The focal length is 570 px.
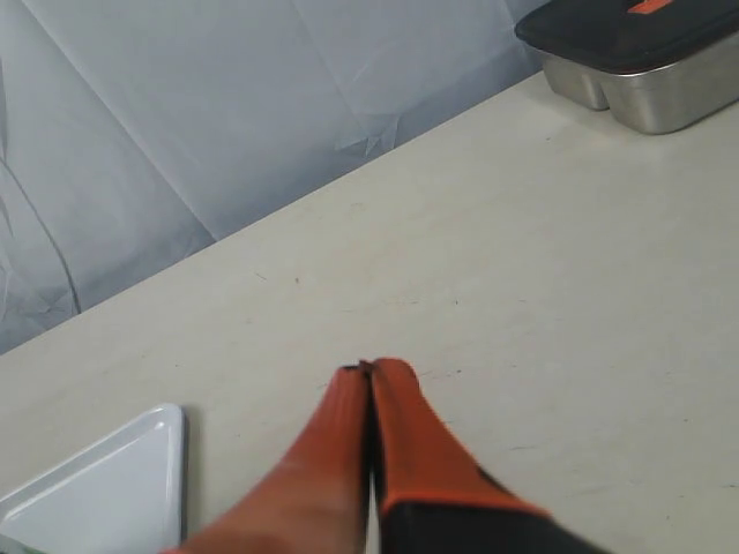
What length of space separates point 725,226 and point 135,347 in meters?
0.519

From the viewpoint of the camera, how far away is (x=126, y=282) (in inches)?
30.36

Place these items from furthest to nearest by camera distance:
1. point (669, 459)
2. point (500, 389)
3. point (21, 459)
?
point (21, 459)
point (500, 389)
point (669, 459)

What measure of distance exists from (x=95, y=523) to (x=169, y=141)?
0.429m

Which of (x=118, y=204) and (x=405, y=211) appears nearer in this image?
(x=405, y=211)

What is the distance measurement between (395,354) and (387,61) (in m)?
0.411

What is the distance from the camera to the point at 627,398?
0.297 metres

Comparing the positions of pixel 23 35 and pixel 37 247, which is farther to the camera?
pixel 37 247

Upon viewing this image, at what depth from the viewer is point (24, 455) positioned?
0.514 meters

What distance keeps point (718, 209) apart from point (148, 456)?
437 mm

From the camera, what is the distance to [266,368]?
1.485ft

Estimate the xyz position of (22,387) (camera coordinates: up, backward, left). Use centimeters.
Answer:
(-14.3, -62.2, 37.4)

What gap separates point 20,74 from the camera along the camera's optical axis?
24.19 inches

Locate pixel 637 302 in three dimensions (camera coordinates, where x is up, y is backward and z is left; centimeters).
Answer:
(-2.9, -34.2, -16.1)

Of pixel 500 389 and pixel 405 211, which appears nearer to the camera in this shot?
pixel 500 389

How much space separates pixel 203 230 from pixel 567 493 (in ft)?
1.931

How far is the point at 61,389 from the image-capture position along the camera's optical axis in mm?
579

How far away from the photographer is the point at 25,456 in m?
0.511

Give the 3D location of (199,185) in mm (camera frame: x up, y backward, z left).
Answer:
(88, -718, 213)

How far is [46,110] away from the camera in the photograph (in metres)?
0.639

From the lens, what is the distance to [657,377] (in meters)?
0.299

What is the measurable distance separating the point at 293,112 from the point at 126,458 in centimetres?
42.4

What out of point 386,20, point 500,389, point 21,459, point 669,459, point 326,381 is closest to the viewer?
point 669,459
